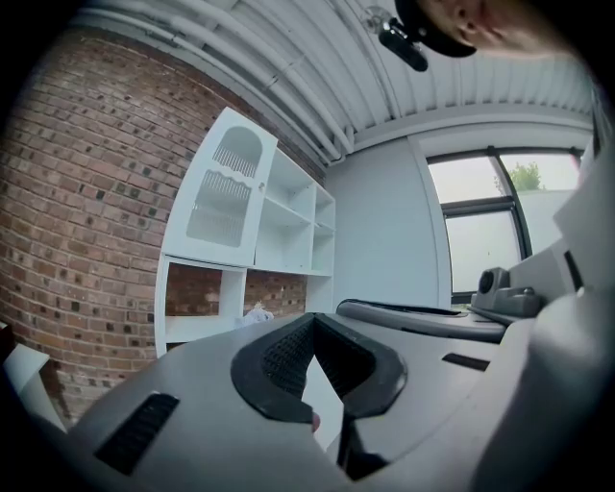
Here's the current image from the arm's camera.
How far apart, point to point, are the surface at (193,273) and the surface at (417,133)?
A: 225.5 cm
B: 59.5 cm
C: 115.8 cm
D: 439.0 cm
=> A
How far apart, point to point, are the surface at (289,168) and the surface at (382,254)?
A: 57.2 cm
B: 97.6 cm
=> B
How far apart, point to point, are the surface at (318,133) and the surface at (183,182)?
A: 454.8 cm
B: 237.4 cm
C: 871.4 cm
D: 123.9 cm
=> D
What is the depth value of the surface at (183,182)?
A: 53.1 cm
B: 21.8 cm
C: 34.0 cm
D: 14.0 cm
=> C
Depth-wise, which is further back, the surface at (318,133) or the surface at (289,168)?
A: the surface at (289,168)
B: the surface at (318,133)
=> B
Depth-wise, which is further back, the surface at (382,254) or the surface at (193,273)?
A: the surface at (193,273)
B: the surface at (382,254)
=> B
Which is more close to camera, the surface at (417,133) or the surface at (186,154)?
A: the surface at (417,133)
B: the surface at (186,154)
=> B
